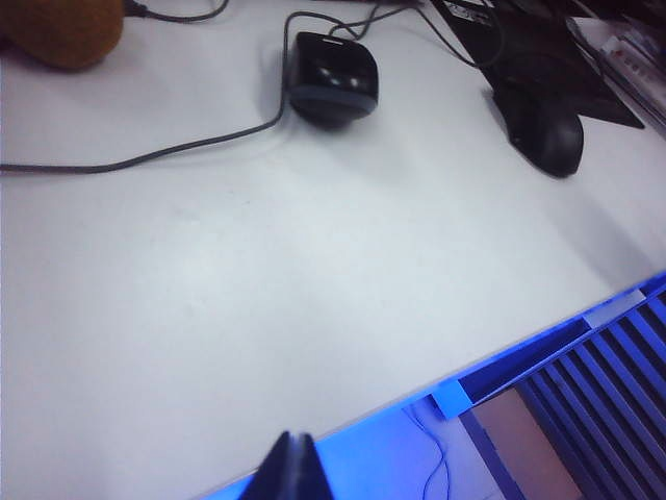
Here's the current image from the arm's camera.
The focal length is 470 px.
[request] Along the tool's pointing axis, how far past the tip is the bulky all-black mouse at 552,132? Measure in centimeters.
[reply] 32.8 cm.
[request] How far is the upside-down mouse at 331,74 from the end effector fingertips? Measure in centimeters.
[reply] 22.4 cm.
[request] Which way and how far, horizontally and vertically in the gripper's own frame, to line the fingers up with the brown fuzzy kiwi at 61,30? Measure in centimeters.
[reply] It's 12.4 cm left and 6.2 cm up in the gripper's frame.
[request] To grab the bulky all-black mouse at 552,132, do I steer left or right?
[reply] Right, as far as I can tell.
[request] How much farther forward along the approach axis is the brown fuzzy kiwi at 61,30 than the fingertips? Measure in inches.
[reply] 7.1 in forward.
